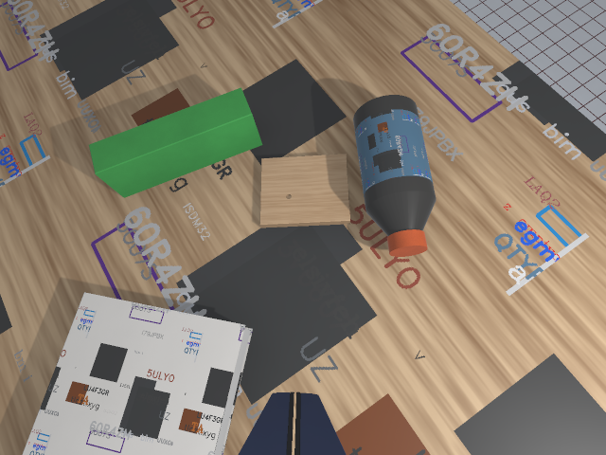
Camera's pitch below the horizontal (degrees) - 69°
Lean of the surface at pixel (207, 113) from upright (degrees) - 90°
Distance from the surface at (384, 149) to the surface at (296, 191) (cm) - 9.0 cm
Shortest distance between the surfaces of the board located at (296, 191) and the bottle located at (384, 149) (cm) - 1.4 cm
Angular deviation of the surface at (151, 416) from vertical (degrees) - 90°
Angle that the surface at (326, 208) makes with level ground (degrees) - 0°
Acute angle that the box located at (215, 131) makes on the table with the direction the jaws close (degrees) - 23°
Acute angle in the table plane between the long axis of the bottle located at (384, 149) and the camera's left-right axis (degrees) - 86°
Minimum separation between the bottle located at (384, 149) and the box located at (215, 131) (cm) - 8.9 cm
